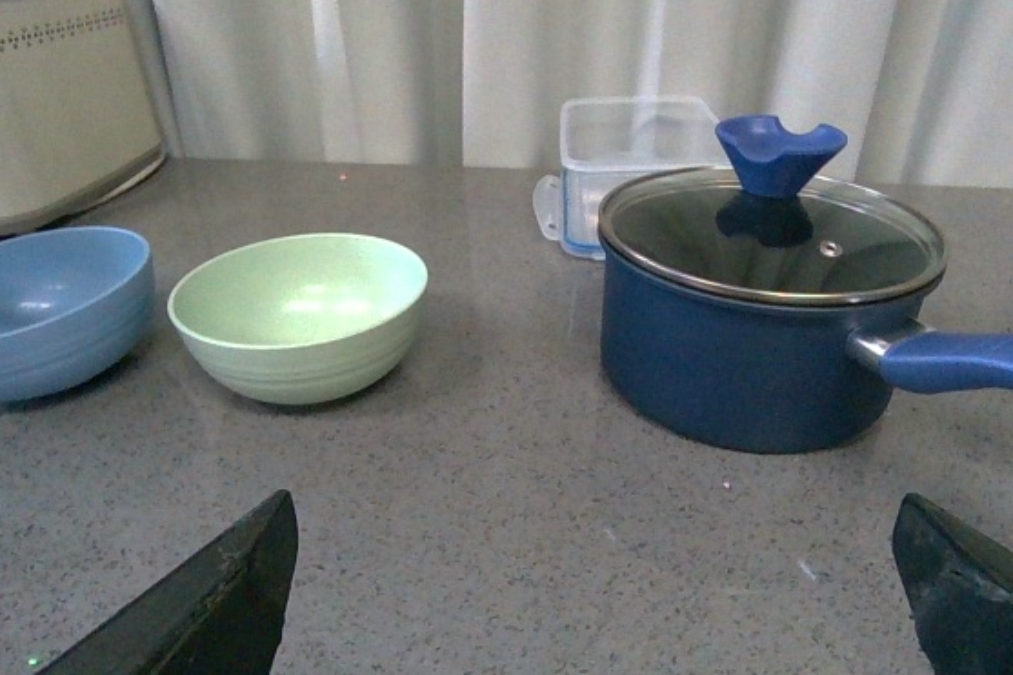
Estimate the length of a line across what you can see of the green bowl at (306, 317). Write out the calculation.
Physical size: about 12.2 cm
Opposite edges: (171, 318), (419, 318)
Apparent size = 419 - 171 = 248 px
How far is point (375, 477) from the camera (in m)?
0.34
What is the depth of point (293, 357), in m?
0.34
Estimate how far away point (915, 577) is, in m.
0.10
